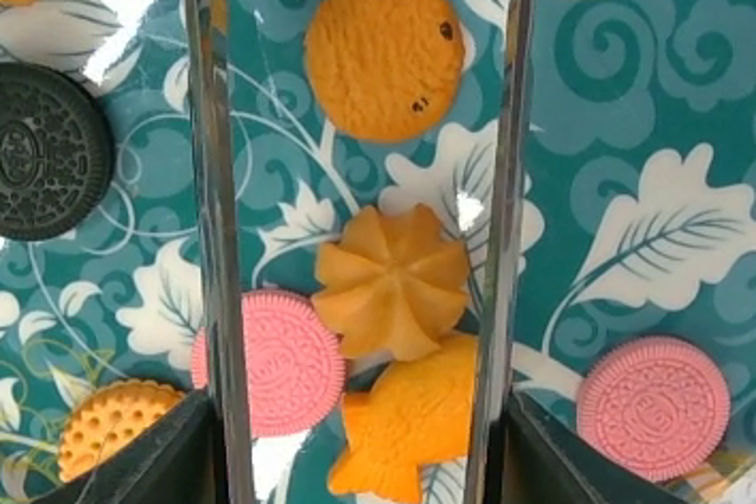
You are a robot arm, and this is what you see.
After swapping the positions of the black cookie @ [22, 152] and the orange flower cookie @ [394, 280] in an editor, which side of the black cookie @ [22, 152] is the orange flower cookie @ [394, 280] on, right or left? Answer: left
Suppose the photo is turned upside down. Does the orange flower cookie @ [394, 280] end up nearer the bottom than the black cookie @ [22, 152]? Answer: no
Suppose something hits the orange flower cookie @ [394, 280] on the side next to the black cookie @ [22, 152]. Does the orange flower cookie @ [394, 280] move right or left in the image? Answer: right
